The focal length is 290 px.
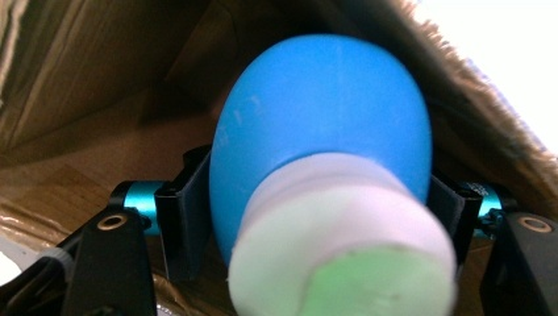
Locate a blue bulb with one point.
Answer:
[321, 124]

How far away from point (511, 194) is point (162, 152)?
0.447ft

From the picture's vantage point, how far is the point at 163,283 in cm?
7.5

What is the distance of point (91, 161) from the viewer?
0.335 ft

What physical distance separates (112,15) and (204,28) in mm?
131

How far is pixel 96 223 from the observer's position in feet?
0.221

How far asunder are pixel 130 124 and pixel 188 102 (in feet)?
0.292

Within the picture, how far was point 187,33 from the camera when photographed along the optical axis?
20.4 centimetres

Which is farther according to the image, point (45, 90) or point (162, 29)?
point (162, 29)

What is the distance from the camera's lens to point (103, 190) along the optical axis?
3.72 inches

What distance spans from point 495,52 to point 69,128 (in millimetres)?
272

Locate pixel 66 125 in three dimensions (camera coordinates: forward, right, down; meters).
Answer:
(0.108, -0.081, -0.012)

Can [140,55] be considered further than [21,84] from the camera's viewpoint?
Yes

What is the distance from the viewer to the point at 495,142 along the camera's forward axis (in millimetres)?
73

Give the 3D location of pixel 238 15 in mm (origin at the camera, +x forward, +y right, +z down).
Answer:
(210, -30, -106)

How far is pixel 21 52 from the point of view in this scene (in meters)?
0.065

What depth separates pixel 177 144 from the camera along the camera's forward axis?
0.518 ft

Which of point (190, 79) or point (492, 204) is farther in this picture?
point (190, 79)
